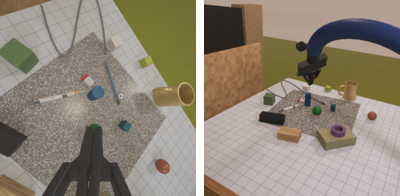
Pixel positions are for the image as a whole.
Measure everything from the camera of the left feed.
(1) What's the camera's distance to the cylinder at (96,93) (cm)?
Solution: 23.0 cm
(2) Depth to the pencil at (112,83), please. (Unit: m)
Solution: 0.308 m
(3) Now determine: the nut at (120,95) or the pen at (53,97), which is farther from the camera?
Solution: the nut
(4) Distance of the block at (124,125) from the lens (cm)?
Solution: 27.6 cm
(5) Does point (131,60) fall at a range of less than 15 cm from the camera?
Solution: no
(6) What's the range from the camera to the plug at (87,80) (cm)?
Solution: 28.0 cm
